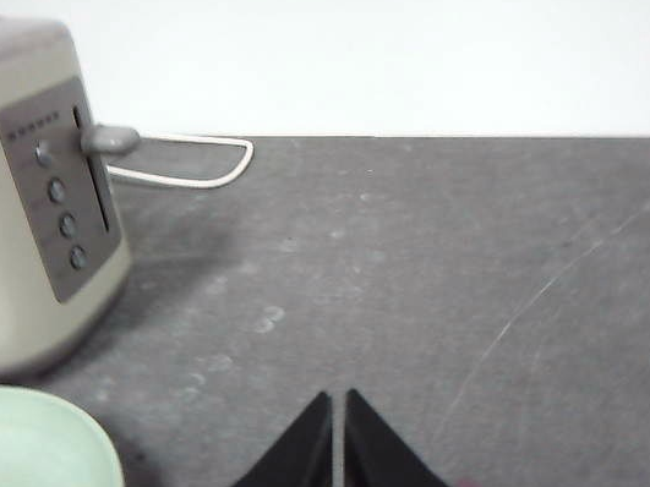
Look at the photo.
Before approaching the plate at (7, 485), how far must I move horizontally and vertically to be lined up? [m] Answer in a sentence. In the wrist camera view, aligning the jaws with the plate at (7, 485) takes a move of 0.155 m left and 0.114 m down.
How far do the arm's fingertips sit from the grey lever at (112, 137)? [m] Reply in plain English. Straight-line range from the fingertips to the grey lever at (112, 137): 0.261 m.
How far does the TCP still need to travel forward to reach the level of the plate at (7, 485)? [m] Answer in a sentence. Measured along the approach axis, the fingertips are short of the plate at (7, 485) by 0.103 m.
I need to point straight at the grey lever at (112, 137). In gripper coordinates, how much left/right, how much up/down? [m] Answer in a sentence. The sideways and vertical offset from the gripper's axis to the grey lever at (112, 137) is 0.130 m left and 0.030 m up.
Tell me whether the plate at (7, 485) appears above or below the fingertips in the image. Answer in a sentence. The plate at (7, 485) appears below the fingertips in the image.
